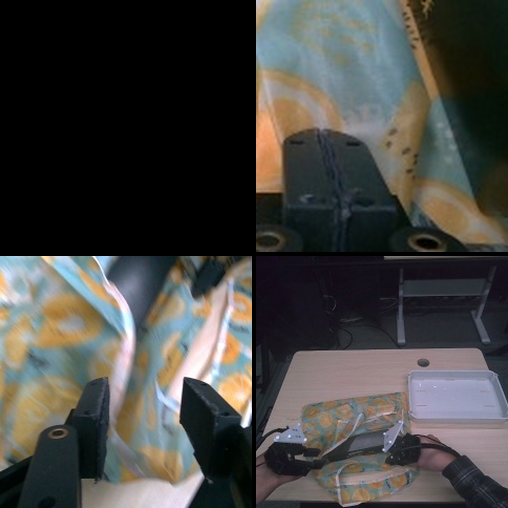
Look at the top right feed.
(1) Between the spot at (337, 149) and the spot at (282, 28), what's the distance? Measure in meters.
Solution: Approx. 0.046 metres.
(2) The spot at (282, 28) is how far from the camera? Measure in meters.
Solution: Approx. 0.123 metres.
(3) Checking: how far is the spot at (324, 197) from the spot at (369, 189)? Measure in meters.
Solution: Approx. 0.009 metres.
(4) Tell me the distance from the viewpoint to the spot at (405, 244). Measure in meters.
Solution: Approx. 0.070 metres.
(5) How far into the scene is the spot at (324, 197), counting from the camera? Measure in meters.
Solution: Approx. 0.077 metres.
